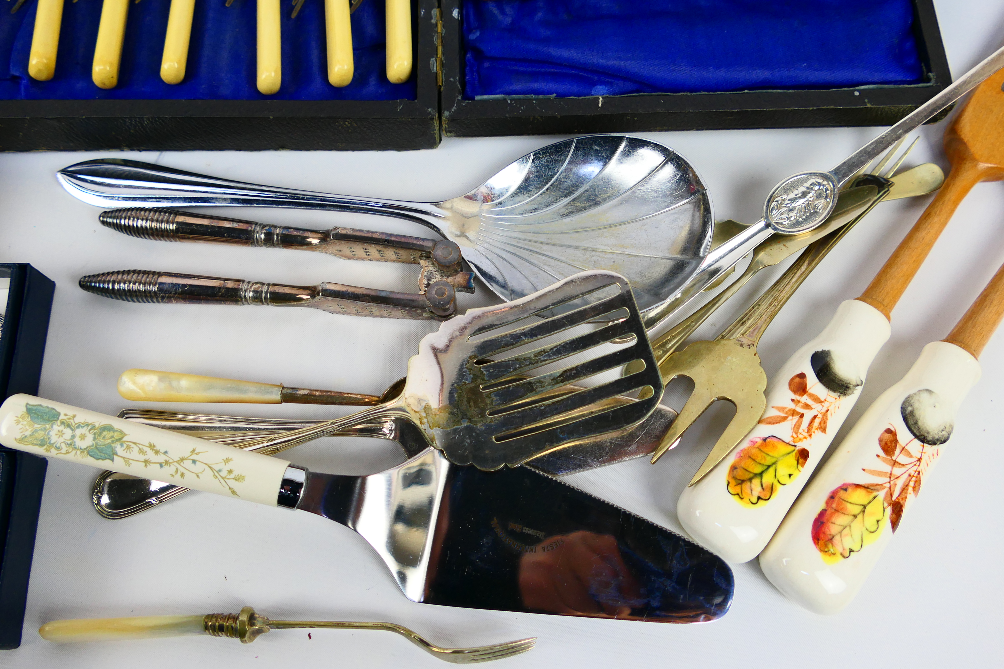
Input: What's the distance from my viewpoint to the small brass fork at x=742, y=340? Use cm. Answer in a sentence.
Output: The depth of the small brass fork at x=742, y=340 is 30.0 centimeters.
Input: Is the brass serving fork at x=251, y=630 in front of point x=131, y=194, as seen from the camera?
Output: Yes
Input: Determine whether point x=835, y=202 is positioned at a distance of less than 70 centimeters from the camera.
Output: Yes
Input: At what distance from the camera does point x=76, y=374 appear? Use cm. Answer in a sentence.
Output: Seen from the camera, point x=76, y=374 lies at a depth of 31.3 centimeters.
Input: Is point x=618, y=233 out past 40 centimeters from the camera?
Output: No
